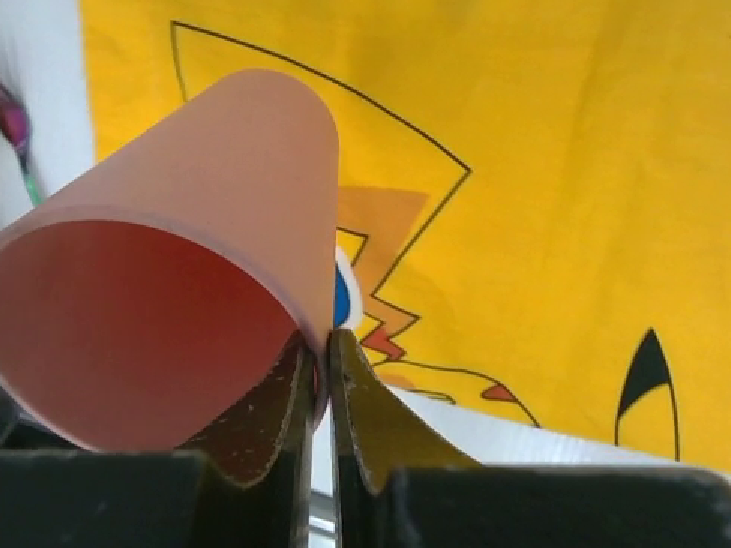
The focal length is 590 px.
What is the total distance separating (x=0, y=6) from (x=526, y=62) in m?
0.29

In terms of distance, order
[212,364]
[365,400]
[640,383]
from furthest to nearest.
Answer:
1. [640,383]
2. [212,364]
3. [365,400]

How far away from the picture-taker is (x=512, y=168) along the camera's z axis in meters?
0.29

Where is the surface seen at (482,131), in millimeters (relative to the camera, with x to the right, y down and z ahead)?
(57, -70, 288)

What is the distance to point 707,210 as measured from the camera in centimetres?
28.0

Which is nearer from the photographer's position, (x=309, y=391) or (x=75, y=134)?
(x=309, y=391)

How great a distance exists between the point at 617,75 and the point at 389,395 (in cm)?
22.3

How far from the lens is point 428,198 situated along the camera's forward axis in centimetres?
31.0

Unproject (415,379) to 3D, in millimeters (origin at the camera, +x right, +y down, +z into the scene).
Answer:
(30, 64, 366)

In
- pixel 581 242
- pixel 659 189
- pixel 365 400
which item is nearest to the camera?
pixel 365 400

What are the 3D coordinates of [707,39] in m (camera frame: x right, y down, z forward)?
(0.143, -0.098, 0.248)

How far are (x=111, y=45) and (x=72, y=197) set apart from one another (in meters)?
0.24

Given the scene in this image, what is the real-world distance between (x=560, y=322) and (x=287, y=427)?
266mm

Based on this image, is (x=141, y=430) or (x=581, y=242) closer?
(x=141, y=430)

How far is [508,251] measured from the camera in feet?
1.03

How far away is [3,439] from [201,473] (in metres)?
0.56

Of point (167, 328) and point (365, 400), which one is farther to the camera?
point (167, 328)

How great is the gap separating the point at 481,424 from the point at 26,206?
331mm

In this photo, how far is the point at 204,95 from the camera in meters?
0.20

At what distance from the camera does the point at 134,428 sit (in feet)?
0.54

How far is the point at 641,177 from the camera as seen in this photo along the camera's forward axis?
0.28m

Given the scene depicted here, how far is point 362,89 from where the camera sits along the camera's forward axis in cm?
29.2

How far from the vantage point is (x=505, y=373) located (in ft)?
1.14
